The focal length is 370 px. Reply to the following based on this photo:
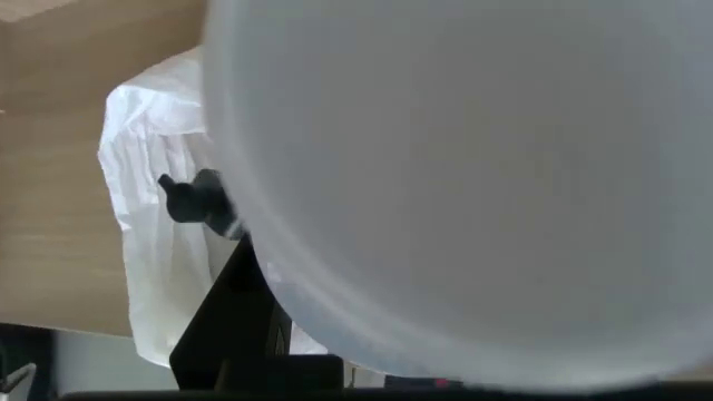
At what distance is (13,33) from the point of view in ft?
1.826

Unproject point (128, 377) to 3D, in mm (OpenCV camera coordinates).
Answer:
(-803, 625, 1256)

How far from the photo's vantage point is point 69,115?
1.714ft

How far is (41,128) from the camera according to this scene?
21.31 inches

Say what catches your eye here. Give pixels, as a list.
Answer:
- bottle (468,167)

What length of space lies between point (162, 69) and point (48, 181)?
37.0cm

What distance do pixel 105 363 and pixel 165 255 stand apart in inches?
47.92

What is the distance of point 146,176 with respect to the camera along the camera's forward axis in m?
0.401

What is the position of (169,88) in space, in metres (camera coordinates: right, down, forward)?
(-0.157, -0.092, 0.301)

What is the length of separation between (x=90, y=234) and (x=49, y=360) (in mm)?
1306

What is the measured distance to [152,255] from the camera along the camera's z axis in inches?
16.38

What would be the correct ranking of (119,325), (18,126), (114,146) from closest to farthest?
1. (114,146)
2. (119,325)
3. (18,126)

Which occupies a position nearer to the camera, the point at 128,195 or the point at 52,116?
the point at 128,195

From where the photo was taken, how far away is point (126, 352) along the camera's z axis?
126.5 centimetres

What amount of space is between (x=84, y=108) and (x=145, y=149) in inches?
8.61

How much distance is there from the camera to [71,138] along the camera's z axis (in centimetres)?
51.6

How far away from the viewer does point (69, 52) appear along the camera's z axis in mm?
535
